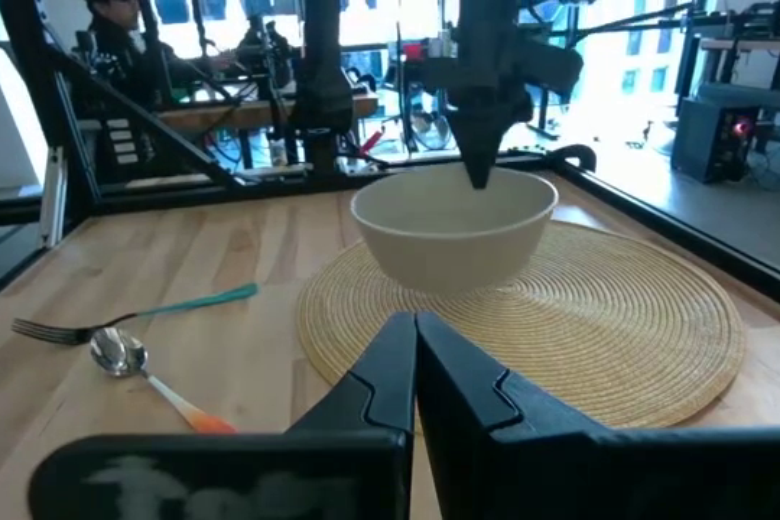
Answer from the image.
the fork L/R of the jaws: Left
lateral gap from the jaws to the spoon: Left by 8.5 in
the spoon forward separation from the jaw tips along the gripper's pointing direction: 8.6 in
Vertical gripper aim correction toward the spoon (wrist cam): Down
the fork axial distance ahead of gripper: 10.6 in
